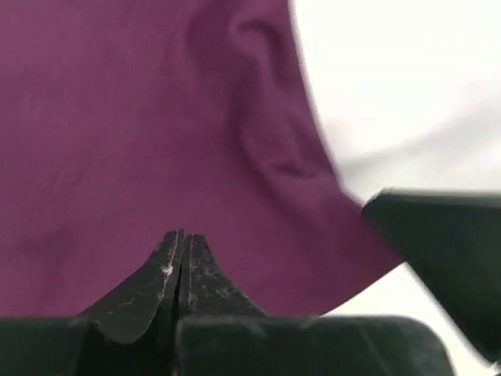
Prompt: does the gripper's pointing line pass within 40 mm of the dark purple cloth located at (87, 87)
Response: No

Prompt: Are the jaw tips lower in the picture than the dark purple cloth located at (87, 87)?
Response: Yes

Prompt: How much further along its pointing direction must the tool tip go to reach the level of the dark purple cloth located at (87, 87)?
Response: 10.0 cm

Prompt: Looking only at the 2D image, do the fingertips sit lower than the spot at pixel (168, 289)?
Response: No

